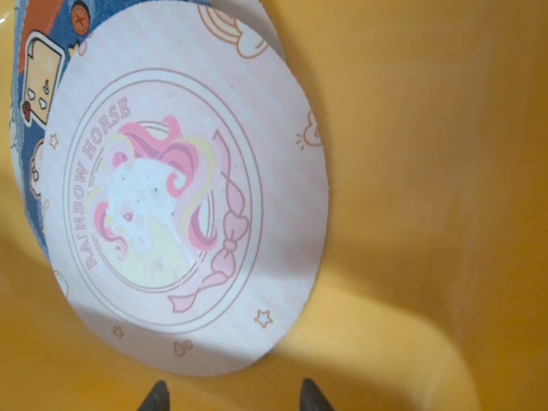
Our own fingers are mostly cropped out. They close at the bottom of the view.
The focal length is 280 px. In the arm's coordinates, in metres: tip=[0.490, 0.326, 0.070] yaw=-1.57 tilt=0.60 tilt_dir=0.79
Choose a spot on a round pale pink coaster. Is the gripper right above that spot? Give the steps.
Round pale pink coaster: at (182, 196)
Spot straight below the gripper: (281, 346)
Gap right in the image ≈ -0.043 m
Gap up in the image ≈ 0.066 m
Image right, in the arm's axes = (cos(yaw), sin(yaw)) = (cos(-1.57), sin(-1.57)) = (0.001, -1.000)
Image up, in the arm's axes = (-sin(yaw), cos(yaw)) = (1.000, 0.001)
Move = gap right × image right + gap up × image up = -0.043 × (0.001, -1.000) + 0.066 × (1.000, 0.001) = (0.066, 0.043) m
New position = tip + move = (0.490, 0.326) + (0.066, 0.043) = (0.556, 0.369) m
Distance to move = √(0.066² + 0.043²) = 0.079 m
Lined up (within 0.02 m)? 0.079 ≥ 0.02, so no
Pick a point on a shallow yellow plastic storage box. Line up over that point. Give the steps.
Shallow yellow plastic storage box: at (462, 162)
Spot straight below the gripper: (281, 346)
Gap right in the image ≈ 0.066 m
Gap up in the image ≈ 0.075 m
Image right, in the arm's axes = (cos(yaw), sin(yaw)) = (cos(-1.57), sin(-1.57)) = (0.001, -1.000)
Image up, in the arm's axes = (-sin(yaw), cos(yaw)) = (1.000, 0.001)
Move = gap right × image right + gap up × image up = 0.066 × (0.001, -1.000) + 0.075 × (1.000, 0.001) = (0.075, -0.066) m
New position = tip + move = (0.490, 0.326) + (0.075, -0.066) = (0.565, 0.260) m
Distance to move = √(0.075² + (-0.066)²) = 0.100 m
Already lined up (within 0.02 m)? 0.100 ≥ 0.02, so no
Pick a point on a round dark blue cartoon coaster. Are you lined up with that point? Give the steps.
Round dark blue cartoon coaster: at (36, 73)
Spot straight below the gripper: (281, 346)
Gap right in the image ≈ -0.147 m
Gap up in the image ≈ 0.137 m
Image right, in the arm's axes = (cos(yaw), sin(yaw)) = (cos(-1.57), sin(-1.57)) = (0.001, -1.000)
Image up, in the arm's axes = (-sin(yaw), cos(yaw)) = (1.000, 0.001)
Move = gap right × image right + gap up × image up = -0.147 × (0.001, -1.000) + 0.137 × (1.000, 0.001) = (0.137, 0.147) m
New position = tip + move = (0.490, 0.326) + (0.137, 0.147) = (0.627, 0.473) m
Distance to move = √(0.137² + 0.147²) = 0.201 m
Lined up (within 0.02 m)? 0.201 ≥ 0.02, so no
